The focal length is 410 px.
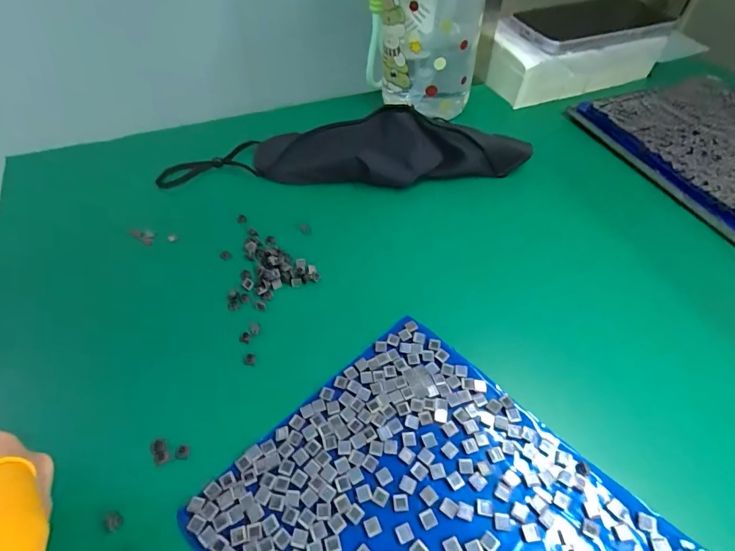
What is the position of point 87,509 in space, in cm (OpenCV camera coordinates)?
(-12.6, 10.5, 18.4)

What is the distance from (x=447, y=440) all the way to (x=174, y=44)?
116.5 centimetres

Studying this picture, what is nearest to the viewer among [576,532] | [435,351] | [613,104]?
[576,532]

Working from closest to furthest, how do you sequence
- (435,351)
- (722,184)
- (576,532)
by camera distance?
1. (576,532)
2. (435,351)
3. (722,184)

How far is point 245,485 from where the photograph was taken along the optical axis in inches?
7.23

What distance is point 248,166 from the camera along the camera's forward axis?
33.0cm

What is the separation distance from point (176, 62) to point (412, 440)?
123.6cm

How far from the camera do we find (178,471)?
0.624 ft

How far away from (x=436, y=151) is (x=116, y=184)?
0.255 metres

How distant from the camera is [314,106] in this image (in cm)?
39.6

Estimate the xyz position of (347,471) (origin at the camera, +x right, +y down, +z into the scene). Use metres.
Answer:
(-0.009, 0.090, 0.188)

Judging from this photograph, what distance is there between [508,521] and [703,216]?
0.258 meters

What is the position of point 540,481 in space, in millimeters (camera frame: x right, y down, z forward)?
(78, 93, 186)

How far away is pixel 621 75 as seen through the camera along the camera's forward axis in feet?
1.372

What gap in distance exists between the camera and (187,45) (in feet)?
3.279

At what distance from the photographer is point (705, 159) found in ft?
1.057

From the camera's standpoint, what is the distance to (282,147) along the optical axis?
323 mm

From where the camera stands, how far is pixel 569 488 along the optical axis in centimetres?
18.5

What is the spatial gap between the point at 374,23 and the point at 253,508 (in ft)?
1.263

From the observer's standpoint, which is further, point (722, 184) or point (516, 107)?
point (516, 107)

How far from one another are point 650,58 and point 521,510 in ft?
1.486

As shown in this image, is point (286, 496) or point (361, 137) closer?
point (286, 496)

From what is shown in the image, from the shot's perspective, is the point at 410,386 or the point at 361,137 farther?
the point at 361,137
